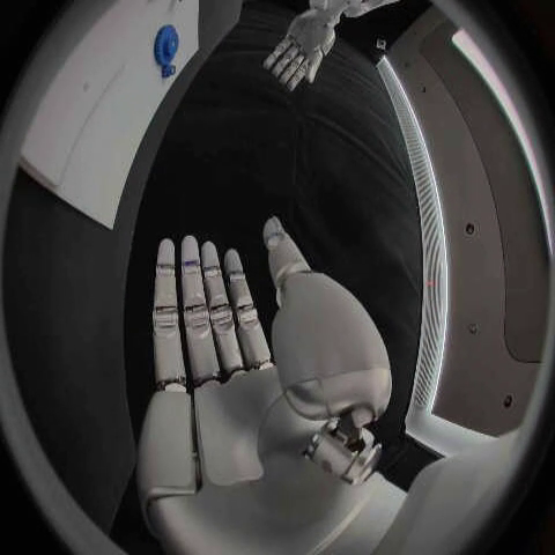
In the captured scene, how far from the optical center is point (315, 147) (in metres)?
0.730

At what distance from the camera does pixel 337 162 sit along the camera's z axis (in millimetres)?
754

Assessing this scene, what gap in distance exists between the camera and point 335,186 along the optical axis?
729 millimetres

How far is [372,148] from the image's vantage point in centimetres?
83.4

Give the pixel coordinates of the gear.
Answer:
[167,49]

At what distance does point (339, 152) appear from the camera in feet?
2.520

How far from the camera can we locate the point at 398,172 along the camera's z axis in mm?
879

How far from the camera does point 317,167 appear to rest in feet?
2.359

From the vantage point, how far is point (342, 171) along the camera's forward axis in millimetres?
755
